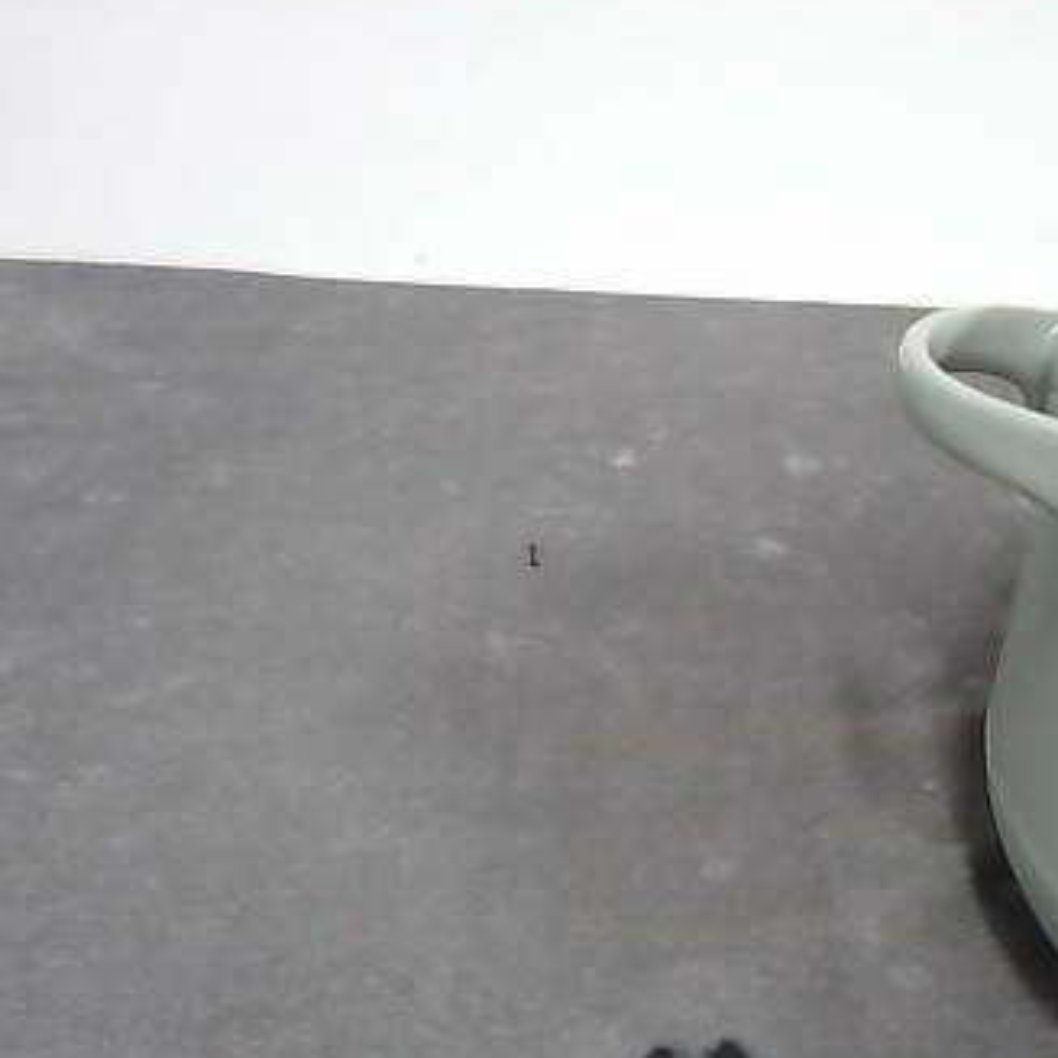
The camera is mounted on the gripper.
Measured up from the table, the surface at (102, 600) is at 0.0 cm.
